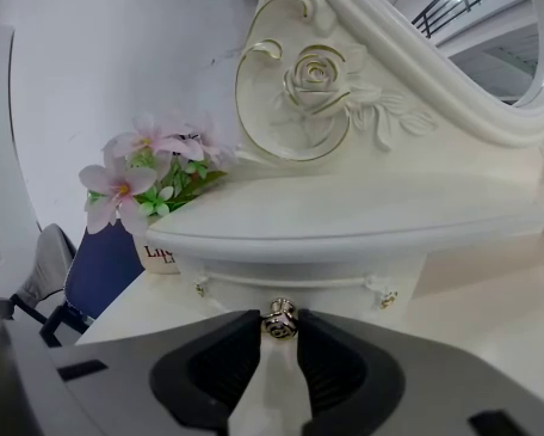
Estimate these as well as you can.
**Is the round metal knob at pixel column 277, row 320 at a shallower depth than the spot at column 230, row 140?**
Yes.

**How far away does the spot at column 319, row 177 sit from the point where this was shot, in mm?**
~182 millimetres.

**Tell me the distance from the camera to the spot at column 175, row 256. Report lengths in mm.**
~122 millimetres.

